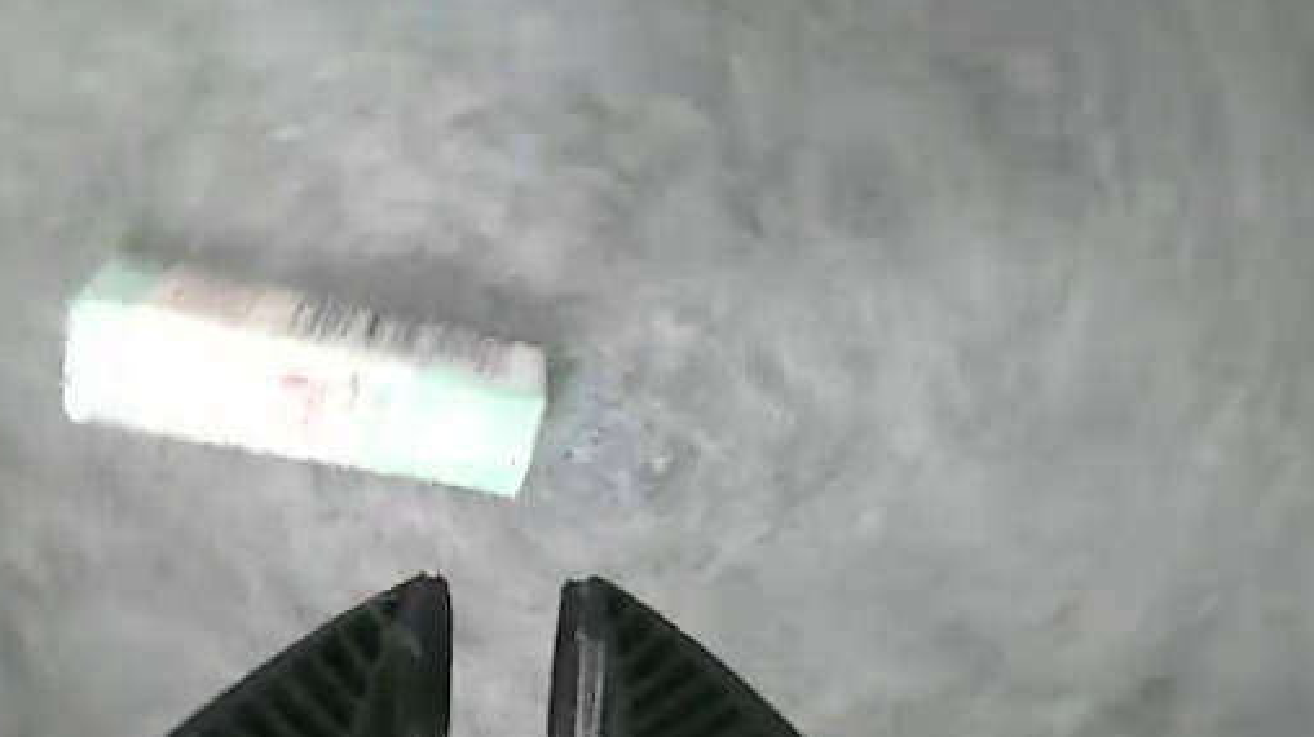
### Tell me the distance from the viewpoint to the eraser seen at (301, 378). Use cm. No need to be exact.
Estimated at 14 cm.

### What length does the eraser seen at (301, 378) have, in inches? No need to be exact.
Roughly 2 in at its longest.

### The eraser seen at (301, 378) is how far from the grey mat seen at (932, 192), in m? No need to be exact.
0.08 m or so.

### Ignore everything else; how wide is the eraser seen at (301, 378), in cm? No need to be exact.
I'd say 2 cm.

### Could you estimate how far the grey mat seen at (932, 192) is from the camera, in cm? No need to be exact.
15 cm or so.

